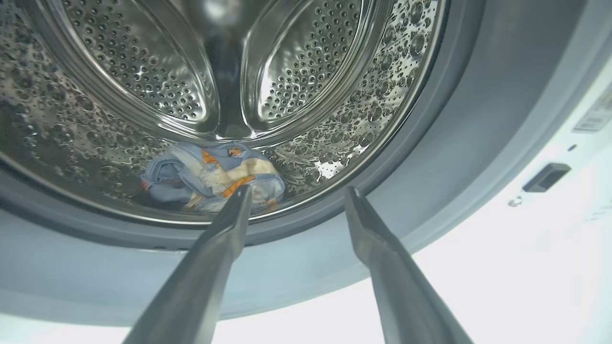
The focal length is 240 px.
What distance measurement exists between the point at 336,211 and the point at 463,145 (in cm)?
12.2

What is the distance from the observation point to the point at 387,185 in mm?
169

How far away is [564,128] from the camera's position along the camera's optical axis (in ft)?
0.360

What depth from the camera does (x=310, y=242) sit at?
212mm

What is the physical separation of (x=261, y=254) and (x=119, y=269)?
0.115 meters

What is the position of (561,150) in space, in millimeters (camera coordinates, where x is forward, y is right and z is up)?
(121, 139, 8)

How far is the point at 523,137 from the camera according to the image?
10.6 cm

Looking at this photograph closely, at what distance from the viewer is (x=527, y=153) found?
0.118 metres

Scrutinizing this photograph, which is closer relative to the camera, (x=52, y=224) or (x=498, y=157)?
(x=498, y=157)

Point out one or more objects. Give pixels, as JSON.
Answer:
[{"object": "drum", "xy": [306, 62]}]

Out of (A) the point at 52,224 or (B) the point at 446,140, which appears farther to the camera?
(A) the point at 52,224

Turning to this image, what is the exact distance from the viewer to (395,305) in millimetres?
62

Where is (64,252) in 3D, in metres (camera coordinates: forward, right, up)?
(0.170, -0.180, -0.066)

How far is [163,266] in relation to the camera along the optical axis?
0.204 metres

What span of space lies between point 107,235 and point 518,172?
0.989 feet

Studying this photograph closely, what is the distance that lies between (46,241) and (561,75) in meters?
0.314

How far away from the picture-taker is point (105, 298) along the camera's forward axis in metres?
0.170
